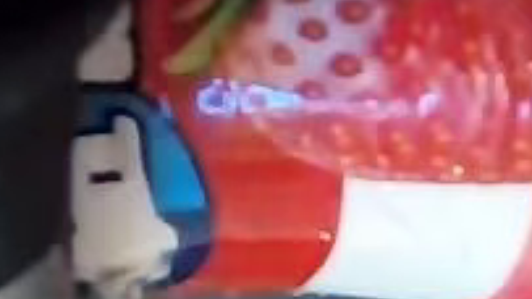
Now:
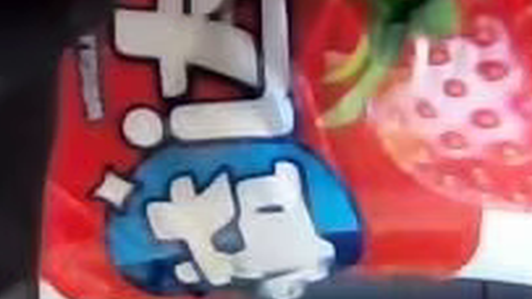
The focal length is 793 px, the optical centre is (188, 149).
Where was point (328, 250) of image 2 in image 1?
moved
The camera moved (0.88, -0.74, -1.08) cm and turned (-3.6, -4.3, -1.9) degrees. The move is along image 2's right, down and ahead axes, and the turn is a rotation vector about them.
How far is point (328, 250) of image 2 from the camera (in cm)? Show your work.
In image 1: it moved, so can't triangulate
Estimated depth: about 10.5 cm
